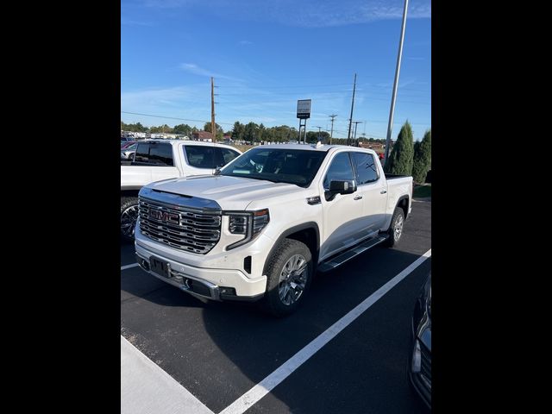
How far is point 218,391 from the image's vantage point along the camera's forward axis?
239 centimetres

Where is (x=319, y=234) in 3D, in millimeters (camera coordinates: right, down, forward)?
(502, 313, 3639)

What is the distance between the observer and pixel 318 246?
144 inches

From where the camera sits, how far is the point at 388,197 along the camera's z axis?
5.49 metres

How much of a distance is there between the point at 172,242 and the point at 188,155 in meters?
3.84

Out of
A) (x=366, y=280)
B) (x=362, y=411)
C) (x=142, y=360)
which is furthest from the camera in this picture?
(x=366, y=280)

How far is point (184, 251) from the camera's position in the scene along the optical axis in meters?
3.08

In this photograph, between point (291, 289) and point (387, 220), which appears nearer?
point (291, 289)

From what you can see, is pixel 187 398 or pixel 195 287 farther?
pixel 195 287

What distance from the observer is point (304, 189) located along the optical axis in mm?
3580

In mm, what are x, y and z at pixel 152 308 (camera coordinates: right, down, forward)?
(-1402, 1148, 3580)

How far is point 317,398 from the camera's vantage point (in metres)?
2.34

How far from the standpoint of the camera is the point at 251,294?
293 centimetres

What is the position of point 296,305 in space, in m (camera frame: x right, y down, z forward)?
(0.23, 1.10, 3.53)

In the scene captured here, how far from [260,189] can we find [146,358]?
75.0 inches

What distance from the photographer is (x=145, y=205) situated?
11.7 feet

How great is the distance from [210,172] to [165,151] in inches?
41.7

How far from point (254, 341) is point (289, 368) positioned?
49cm

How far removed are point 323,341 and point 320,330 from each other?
0.19 metres

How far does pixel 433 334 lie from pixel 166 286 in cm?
383

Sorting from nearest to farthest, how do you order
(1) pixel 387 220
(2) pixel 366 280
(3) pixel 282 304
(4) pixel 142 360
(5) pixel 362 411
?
(5) pixel 362 411 < (4) pixel 142 360 < (3) pixel 282 304 < (2) pixel 366 280 < (1) pixel 387 220

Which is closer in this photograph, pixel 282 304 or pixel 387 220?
pixel 282 304

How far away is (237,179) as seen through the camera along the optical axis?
4.04 meters
